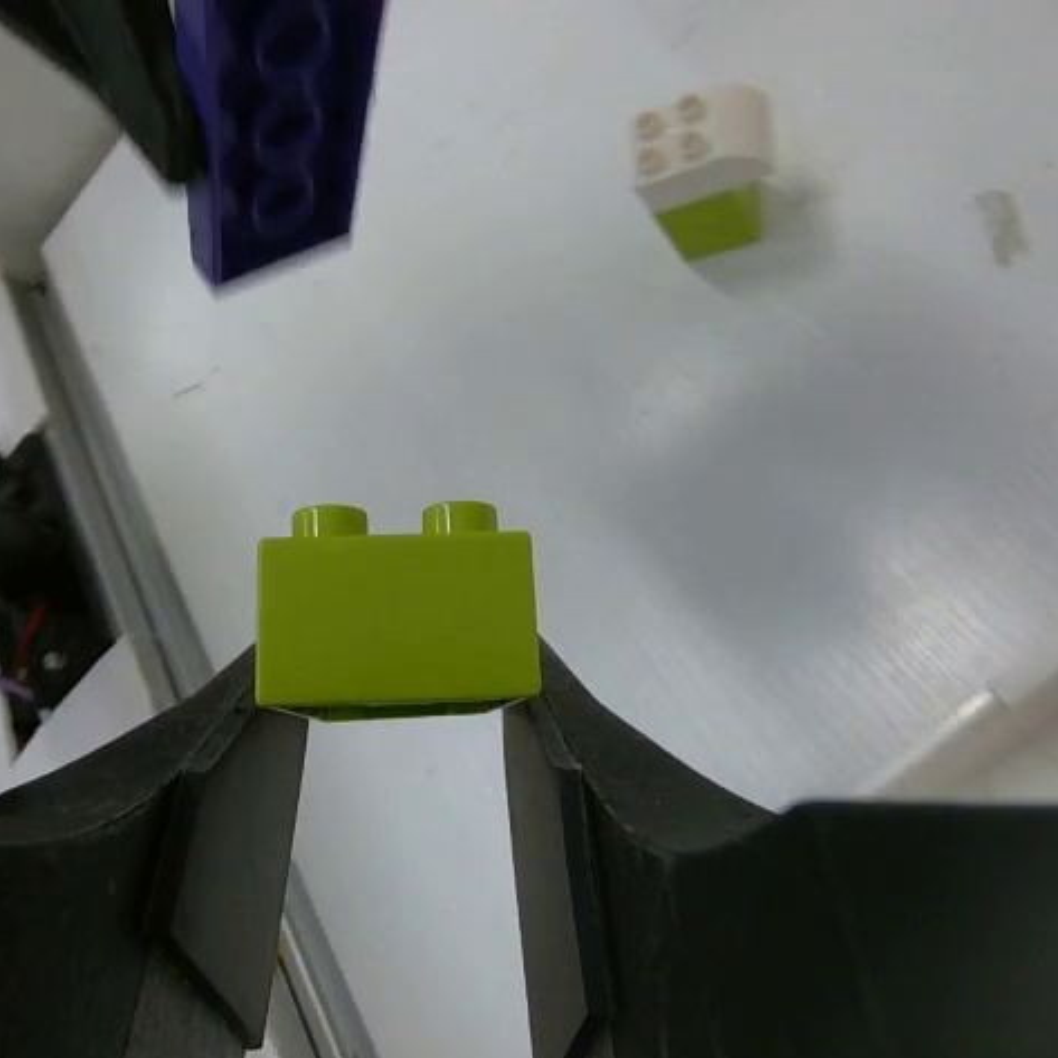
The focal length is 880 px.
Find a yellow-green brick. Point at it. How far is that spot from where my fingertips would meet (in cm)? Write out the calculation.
Where the fingertips would meet: at (405, 643), depth ~ 14.9 cm
Yellow-green brick: at (379, 625), depth ~ 9.8 cm
Ahead = object depth - fingertip depth = 9.8 - 14.9 = -5.1 cm
Right of the fingertips ~ -0.1 cm
Down from the fingertips ~ -0.9 cm
Total distance = sqrt(ahead**2 + right**2 + down**2) = sqrt((-5.1)**2 + (-0.1)**2 + (-0.9)**2) = 5.2 cm
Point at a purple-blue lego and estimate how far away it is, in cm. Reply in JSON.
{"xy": [278, 72], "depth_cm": 13.0}
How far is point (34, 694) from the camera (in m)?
0.542
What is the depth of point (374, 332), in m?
0.463
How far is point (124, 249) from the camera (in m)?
0.630
